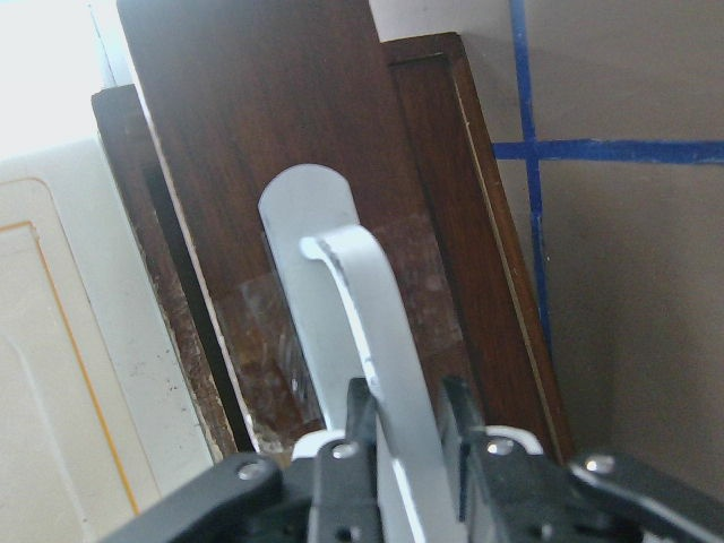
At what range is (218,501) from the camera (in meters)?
0.092

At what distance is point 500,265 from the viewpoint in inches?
12.47

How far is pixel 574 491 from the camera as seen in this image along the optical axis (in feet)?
0.325

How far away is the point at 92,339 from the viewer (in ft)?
0.792

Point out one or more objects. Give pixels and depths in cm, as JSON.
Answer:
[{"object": "drawer", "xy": [255, 126], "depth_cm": 16.5}]

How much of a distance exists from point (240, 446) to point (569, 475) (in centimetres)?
19.2

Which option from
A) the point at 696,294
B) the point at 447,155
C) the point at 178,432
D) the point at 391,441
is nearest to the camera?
the point at 391,441

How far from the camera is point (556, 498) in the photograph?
9.8cm

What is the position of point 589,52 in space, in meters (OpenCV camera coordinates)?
(0.098, -0.097, 0.237)

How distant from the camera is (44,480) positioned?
233mm

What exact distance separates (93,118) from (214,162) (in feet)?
0.396

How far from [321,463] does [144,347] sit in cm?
17.6

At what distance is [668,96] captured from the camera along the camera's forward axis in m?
0.212

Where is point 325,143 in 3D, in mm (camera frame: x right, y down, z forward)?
(-15, -41, 173)

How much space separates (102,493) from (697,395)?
0.279 metres

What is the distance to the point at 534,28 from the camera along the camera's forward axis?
0.852ft

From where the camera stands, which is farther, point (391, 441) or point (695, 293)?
point (695, 293)

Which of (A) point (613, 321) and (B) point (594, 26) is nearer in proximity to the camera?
(B) point (594, 26)
